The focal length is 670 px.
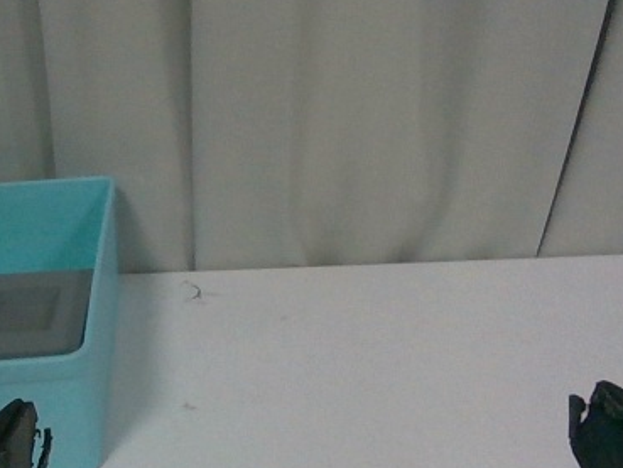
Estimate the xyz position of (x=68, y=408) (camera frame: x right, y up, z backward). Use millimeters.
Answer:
(-138, -99, -366)

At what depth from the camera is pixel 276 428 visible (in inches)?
17.70

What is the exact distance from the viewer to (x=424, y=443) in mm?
448

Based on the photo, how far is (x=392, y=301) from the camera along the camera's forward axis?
23.06 inches

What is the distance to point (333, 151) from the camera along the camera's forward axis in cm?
57.0

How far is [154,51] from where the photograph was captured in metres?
0.502

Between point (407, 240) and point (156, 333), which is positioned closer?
point (156, 333)

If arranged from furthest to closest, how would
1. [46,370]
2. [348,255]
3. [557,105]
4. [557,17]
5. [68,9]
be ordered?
[348,255], [557,105], [557,17], [68,9], [46,370]

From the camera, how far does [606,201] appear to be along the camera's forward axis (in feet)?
2.061

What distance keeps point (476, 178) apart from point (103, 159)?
12.46 inches

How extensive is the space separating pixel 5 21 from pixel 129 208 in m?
0.179

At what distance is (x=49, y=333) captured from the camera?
392 mm

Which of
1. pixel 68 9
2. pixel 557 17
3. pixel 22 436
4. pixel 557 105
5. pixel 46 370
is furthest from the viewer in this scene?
pixel 557 105

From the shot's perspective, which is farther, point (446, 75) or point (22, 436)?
point (446, 75)

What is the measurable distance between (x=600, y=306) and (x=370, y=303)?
0.192m

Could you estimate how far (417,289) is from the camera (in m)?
0.606

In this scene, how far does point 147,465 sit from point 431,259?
0.342 meters

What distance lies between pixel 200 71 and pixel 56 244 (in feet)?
0.641

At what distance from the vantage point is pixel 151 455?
0.421m

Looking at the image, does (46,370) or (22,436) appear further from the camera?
(46,370)

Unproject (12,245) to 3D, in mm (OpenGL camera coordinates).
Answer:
(-256, -10, -550)

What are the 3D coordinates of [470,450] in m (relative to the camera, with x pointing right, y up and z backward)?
(0.102, -0.141, -0.447)

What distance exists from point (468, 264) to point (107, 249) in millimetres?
338
